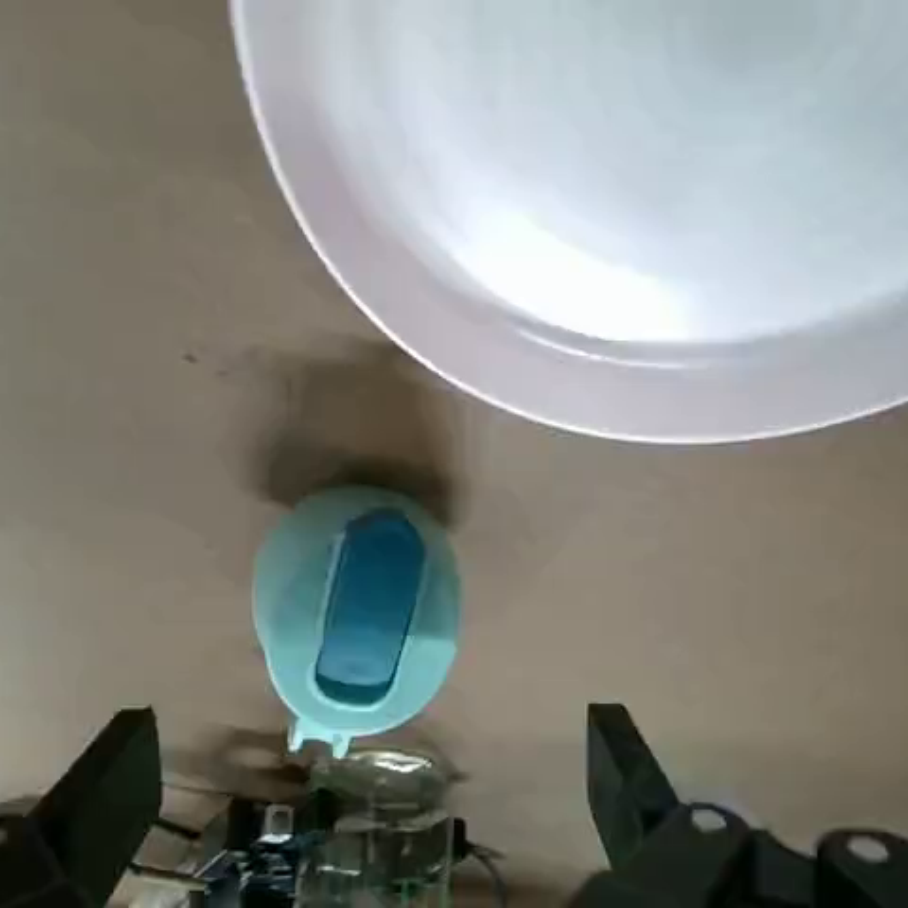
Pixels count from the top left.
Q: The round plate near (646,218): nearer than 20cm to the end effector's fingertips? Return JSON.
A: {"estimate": true}
